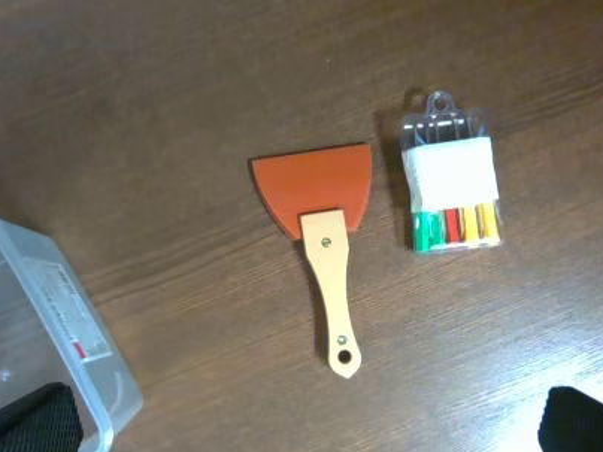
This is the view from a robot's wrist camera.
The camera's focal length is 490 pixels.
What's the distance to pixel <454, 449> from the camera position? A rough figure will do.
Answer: 37 cm or so.
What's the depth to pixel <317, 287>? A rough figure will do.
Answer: Maybe 39 cm.
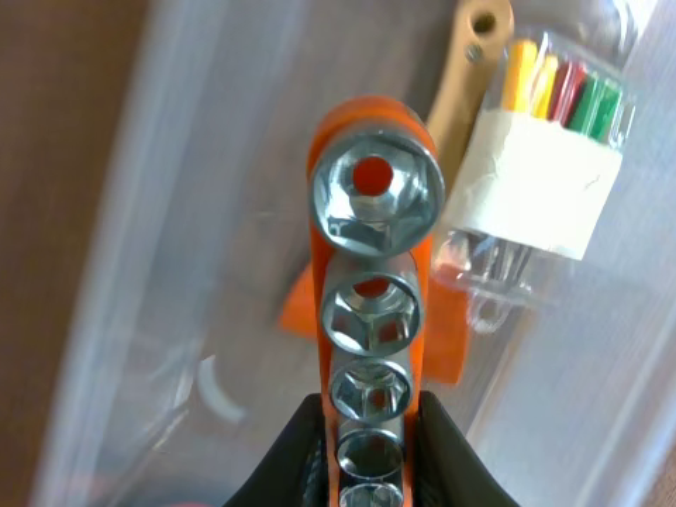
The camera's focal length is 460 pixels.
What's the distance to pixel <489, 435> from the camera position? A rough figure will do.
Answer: 25 cm or so.
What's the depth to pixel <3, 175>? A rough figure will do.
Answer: Maybe 24 cm.
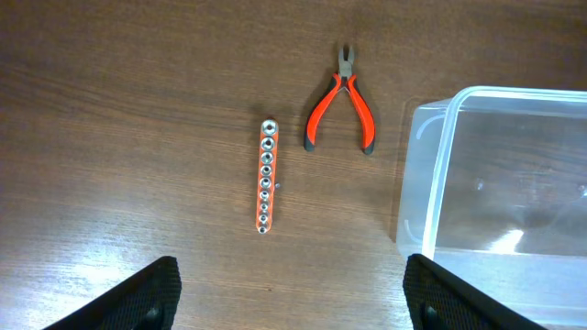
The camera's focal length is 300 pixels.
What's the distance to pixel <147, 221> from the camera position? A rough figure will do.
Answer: 33 cm or so.
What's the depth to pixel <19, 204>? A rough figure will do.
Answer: Maybe 33 cm.
